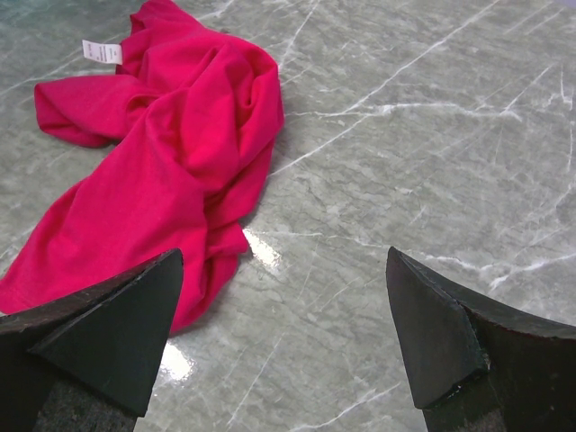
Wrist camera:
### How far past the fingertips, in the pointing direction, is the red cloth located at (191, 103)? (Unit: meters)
0.217 m

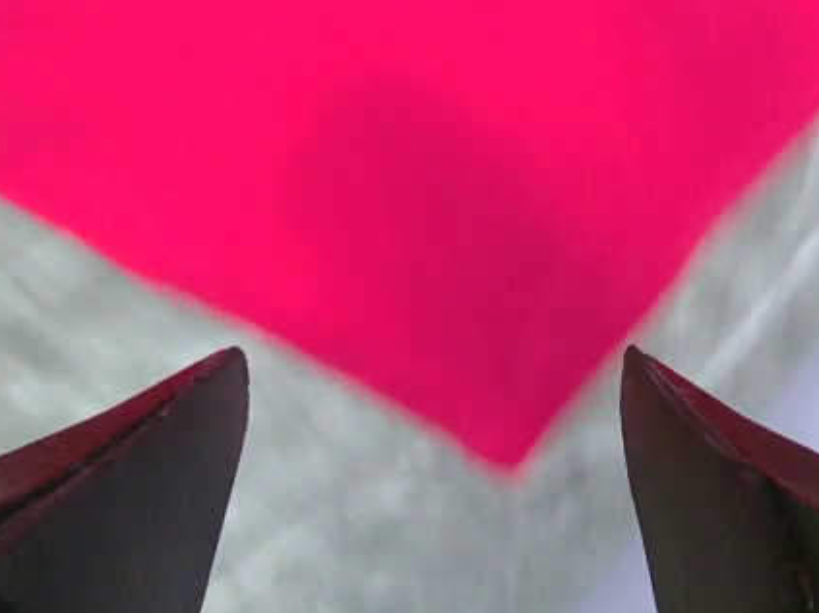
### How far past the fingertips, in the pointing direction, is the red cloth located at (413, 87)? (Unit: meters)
0.086 m

